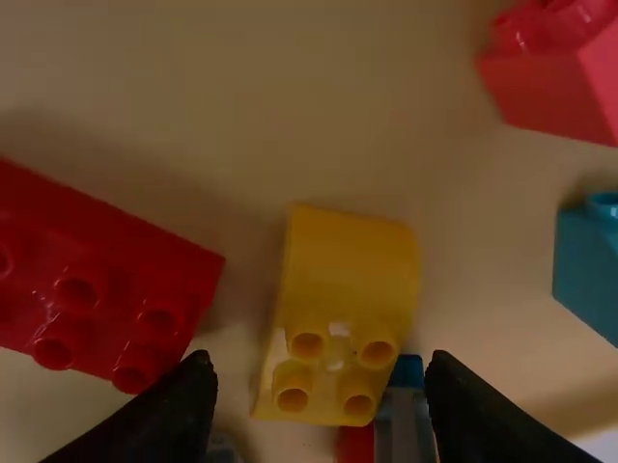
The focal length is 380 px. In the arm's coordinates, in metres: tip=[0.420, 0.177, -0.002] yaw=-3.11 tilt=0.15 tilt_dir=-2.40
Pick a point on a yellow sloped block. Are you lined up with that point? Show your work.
Yellow sloped block: pixel (352, 275)
Going straight down, the gripper lands at: (319, 371)
Error right in the image ≈ 0.008 m
Error up in the image ≈ 0.028 m
Image right, in the arm's axes = (cos(yaw), sin(yaw)) = (cos(-3.11), sin(-3.11)) = (-1.000, -0.032)
Image up, in the arm's axes = (-sin(yaw), cos(yaw)) = (0.032, -1.000)
Move = error right * image right + error up * image up = 0.008 * (-1.000, -0.032) + 0.028 * (0.032, -1.000) = (-0.007, -0.028) m
Goal = tip + move = (0.420, 0.177) + (-0.007, -0.028) = (0.413, 0.149) m
Length of the move = sqrt((-0.007)^2 + (-0.028)^2) = 0.029 m
Lined up (within 0.02 m)? 0.029 >= 0.02, so no
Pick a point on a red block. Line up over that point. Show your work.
Red block: pixel (96, 288)
Going straight down, the gripper lands at: (319, 371)
Error right in the image ≈ -0.045 m
Error up in the image ≈ 0.029 m
Image right, in the arm's axes = (cos(yaw), sin(yaw)) = (cos(-3.11), sin(-3.11)) = (-1.000, -0.032)
Image up, in the arm's axes = (-sin(yaw), cos(yaw)) = (0.032, -1.000)
Move = error right * image right + error up * image up = -0.045 * (-1.000, -0.032) + 0.029 * (0.032, -1.000) = (0.046, -0.028) m
Goal = tip + move = (0.420, 0.177) + (0.046, -0.028) = (0.466, 0.149) m
Length of the move = sqrt(0.046^2 + (-0.028)^2) = 0.054 m
Lined up before moving (within 0.02 m)? 0.054 >= 0.02, so no
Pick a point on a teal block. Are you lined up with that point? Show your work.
Teal block: pixel (589, 265)
Going straight down, the gripper lands at: (319, 371)
Error right in the image ≈ 0.072 m
Error up in the image ≈ 0.024 m
Image right, in the arm's axes = (cos(yaw), sin(yaw)) = (cos(-3.11), sin(-3.11)) = (-1.000, -0.032)
Image up, in the arm's axes = (-sin(yaw), cos(yaw)) = (0.032, -1.000)
Move = error right * image right + error up * image up = 0.072 * (-1.000, -0.032) + 0.024 * (0.032, -1.000) = (-0.071, -0.026) m
Goal = tip + move = (0.420, 0.177) + (-0.071, -0.026) = (0.349, 0.151) m
Length of the move = sqrt((-0.071)^2 + (-0.026)^2) = 0.076 m
Lined up (within 0.02 m)? 0.076 >= 0.02, so no
